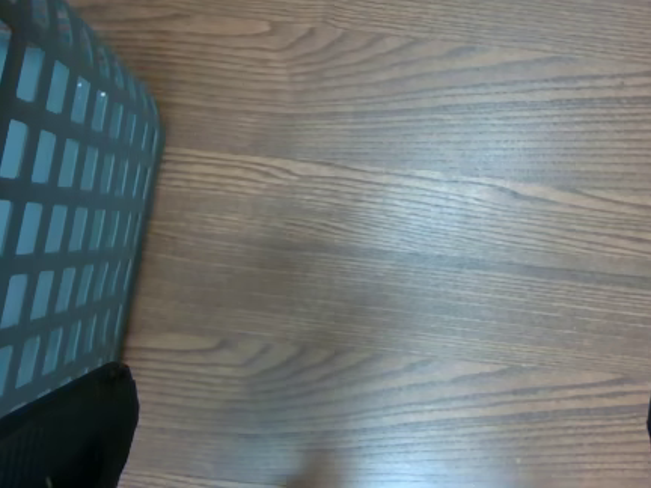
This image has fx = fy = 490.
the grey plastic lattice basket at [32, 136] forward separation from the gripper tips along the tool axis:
153 mm
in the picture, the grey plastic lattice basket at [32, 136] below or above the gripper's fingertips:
Above
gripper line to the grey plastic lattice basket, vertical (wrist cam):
Up 6 mm
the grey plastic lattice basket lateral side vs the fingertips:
Left
